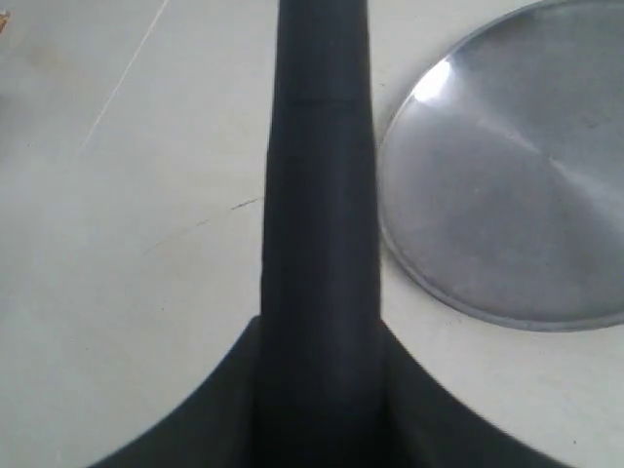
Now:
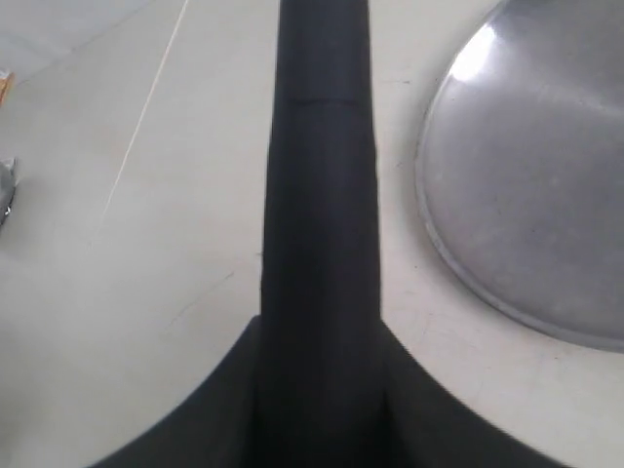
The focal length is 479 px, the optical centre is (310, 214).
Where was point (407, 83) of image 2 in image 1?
[380, 88]
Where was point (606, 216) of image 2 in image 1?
[505, 225]
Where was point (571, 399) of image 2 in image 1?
[453, 348]
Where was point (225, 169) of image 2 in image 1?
[210, 130]
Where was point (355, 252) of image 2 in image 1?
moved
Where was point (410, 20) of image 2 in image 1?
[392, 34]
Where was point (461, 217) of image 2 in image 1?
[403, 208]
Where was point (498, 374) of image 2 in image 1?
[407, 327]
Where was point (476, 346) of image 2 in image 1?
[395, 306]
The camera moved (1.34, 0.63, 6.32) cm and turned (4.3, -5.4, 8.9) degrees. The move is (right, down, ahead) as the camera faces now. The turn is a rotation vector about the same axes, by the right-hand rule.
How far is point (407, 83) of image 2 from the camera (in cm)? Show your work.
In image 1: (380, 88)
Lens distortion: small
Corrected for the turn = (380, 88) rotated by (-4.3, 5.4, -8.9) degrees = (407, 111)
Shift in y = 111 - 83 = 28 px
Pixels from centre = 111 - 214 = -103 px
Depth = (focal length * move down - pixels from centre * move ahead) / shift = (479 * 0.63 - (-103) * 6.32) / 28 = (301.77 - (-650.96)) / 28 = 952.73 / 28 = 34.0 cm
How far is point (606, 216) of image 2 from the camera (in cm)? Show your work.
In image 1: (505, 225)
Lens distortion: small
Corrected for the turn = (505, 225) rotated by (-4.3, 5.4, -8.9) degrees = (562, 227)
Shift in x = 562 - 606 = -44 px
Pixels from centre = 562 - 310 = 252 px
Depth = (focal length * move right - pixels from centre * move ahead) / shift = (479 * 1.34 - 252 * 6.32) / (-44) = (641.86 - 1592.64) / (-44) = -950.78 / (-44) = 21.6 cm
